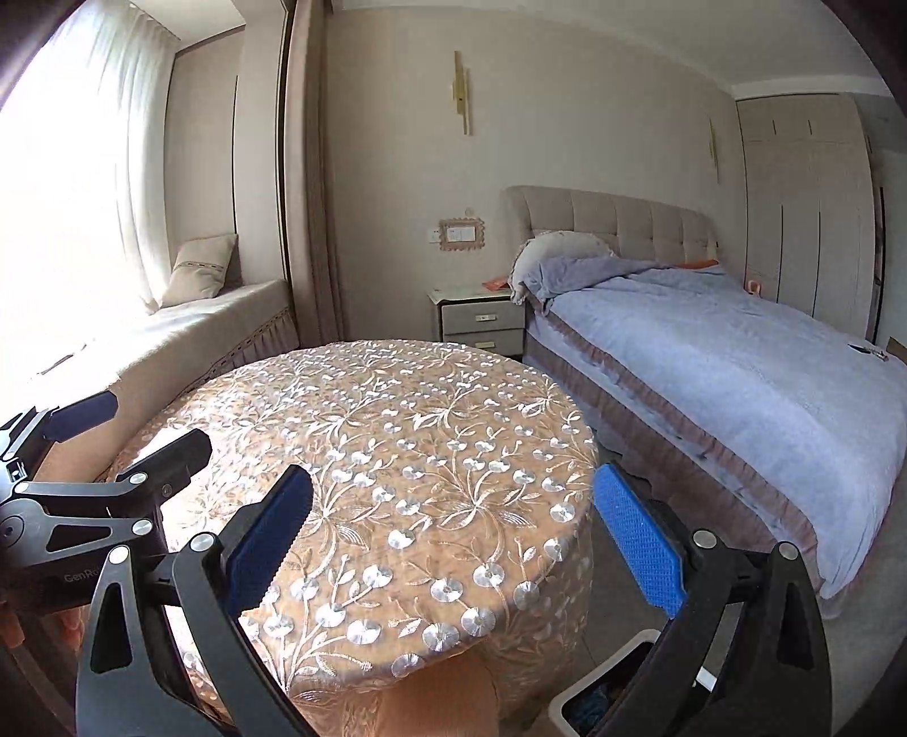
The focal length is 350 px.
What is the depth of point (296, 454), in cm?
41.0
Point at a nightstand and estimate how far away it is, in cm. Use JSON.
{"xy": [474, 316], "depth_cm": 176.5}
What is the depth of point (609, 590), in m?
0.685
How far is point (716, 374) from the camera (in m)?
0.702
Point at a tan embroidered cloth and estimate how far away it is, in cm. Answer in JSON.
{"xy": [448, 461], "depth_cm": 39.7}
